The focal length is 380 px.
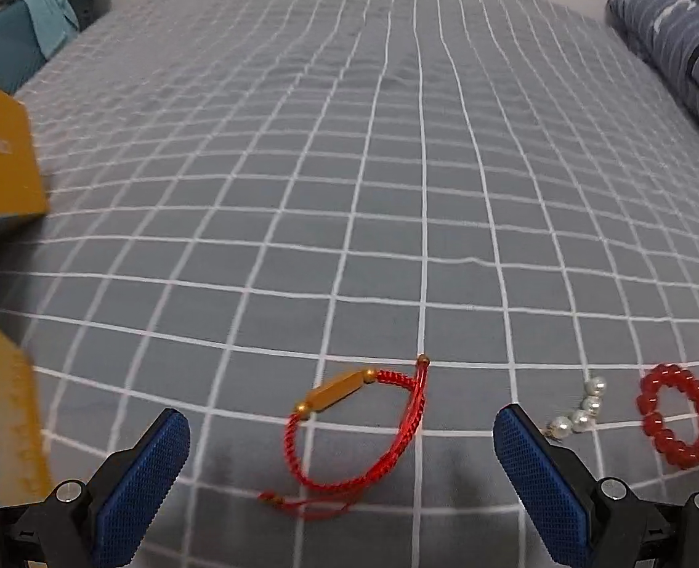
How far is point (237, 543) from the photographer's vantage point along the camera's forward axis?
130 millimetres

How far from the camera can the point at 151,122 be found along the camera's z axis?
365 millimetres

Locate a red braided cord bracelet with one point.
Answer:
(358, 434)

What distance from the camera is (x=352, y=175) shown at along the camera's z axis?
29.0 cm

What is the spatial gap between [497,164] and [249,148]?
0.724 feet

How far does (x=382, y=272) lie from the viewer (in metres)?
0.227

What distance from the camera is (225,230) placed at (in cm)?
24.7

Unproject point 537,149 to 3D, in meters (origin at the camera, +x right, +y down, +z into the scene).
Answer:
(0.194, -0.141, 0.339)

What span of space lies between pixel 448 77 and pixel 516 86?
104mm

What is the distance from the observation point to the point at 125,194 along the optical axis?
277 millimetres

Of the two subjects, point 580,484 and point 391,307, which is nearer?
point 580,484

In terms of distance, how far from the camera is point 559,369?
184mm

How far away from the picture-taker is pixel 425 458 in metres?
0.156

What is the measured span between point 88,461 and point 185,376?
0.074 meters

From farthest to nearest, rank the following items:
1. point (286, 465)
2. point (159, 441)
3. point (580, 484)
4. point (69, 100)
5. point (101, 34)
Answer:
point (101, 34) > point (69, 100) > point (286, 465) > point (159, 441) > point (580, 484)

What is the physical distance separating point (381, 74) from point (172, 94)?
272 millimetres

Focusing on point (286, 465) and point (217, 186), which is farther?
point (217, 186)

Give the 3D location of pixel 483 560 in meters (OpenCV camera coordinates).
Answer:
(0.060, 0.120, 0.125)
